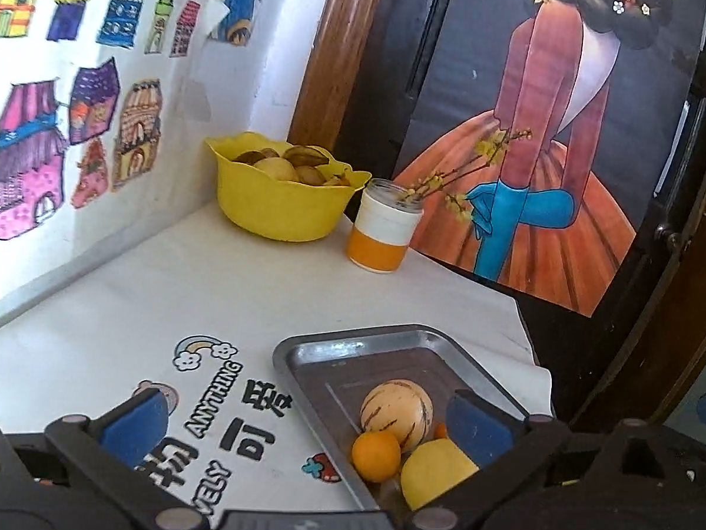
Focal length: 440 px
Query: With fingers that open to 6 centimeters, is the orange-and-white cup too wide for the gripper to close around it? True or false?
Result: True.
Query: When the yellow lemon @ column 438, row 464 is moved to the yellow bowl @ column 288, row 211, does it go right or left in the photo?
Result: Left.
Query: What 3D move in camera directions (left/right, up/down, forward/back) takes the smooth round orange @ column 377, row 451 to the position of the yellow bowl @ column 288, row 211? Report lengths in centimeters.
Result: Left 6.6 centimeters, then up 19.0 centimeters, then forward 24.8 centimeters.
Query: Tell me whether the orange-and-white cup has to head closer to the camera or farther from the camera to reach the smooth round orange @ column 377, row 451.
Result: Closer.
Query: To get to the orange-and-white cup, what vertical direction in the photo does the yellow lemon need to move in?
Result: Up.
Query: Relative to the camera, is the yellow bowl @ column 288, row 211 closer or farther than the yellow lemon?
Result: Farther.
